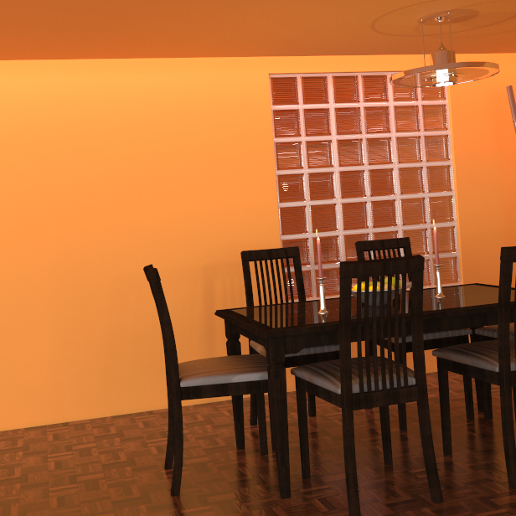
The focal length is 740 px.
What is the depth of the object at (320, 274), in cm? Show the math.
Opposite edges: (317, 230), (320, 315)
Actual span ≈ 32.3 cm
Span in the image = sqrt((320 - 317)^2 + (315 - 230)^2) = 85 px
Distance from the camera = focal length * actual span / span in the image = 740 * 32.3 / 85 = 281.2 cm
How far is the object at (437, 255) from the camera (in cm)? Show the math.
Opposite edges: (434, 220), (439, 299)
Actual span ≈ 32.2 cm
Span in the image = sqrt((439 - 434)^2 + (299 - 220)^2) = 79 px
Distance from the camera = focal length * actual span / span in the image = 740 * 32.2 / 79 = 301.6 cm
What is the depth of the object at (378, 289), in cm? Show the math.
Opposite edges: (350, 289), (411, 290)
Actual span ≈ 23.9 cm
Span in the image = sqrt((411 - 350)^2 + (290 - 289)^2) = 61 px
Distance from the camera = focal length * actual span / span in the image = 740 * 23.9 / 61 = 289.9 cm
